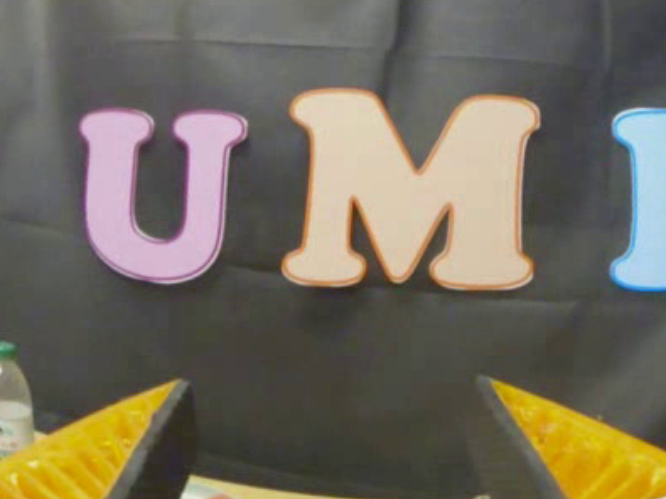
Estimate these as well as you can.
farther from viewpoint pixel <145, 69> vs the bottle located at <7, 402>	Pixel <145, 69>
farther from viewpoint pixel <624, 391> vs pixel <108, 351>	Pixel <108, 351>
depth of pixel <531, 53>	73.9 cm
pixel <196, 140> range from camera	79.5 cm
